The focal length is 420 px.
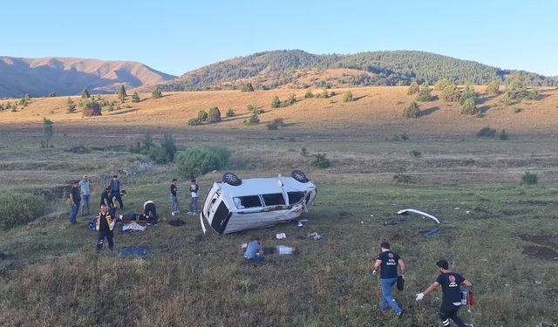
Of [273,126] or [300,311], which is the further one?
[273,126]

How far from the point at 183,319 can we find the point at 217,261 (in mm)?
3813

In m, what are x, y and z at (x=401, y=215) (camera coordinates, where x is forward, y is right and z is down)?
(17.02, 4.92, 2.10)

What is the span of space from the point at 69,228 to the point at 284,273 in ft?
31.0

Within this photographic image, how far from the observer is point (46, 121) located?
5741 cm

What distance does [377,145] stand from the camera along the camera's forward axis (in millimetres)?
49281

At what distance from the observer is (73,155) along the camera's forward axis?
40.1 m

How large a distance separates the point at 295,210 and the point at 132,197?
34.1 ft

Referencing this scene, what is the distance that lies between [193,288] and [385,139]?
48.0 metres

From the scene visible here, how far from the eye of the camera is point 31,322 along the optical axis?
25.8 feet

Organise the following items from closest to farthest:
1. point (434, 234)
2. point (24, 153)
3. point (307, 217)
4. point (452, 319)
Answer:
point (452, 319) → point (434, 234) → point (307, 217) → point (24, 153)

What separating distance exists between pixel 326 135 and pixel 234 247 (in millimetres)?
47331

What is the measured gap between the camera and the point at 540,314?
8477mm

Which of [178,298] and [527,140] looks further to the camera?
[527,140]

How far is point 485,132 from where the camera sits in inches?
2308

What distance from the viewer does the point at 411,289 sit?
9.58 m

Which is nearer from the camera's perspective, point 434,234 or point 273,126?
point 434,234

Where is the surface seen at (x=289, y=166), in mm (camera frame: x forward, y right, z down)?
(35688, 919, 294)

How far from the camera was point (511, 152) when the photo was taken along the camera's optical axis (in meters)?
42.4

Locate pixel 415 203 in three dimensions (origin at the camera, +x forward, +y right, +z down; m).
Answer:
(19.64, 6.33, 1.86)

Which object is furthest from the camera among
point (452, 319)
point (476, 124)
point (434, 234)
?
point (476, 124)

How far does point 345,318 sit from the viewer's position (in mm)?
8312

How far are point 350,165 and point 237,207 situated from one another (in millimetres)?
22700
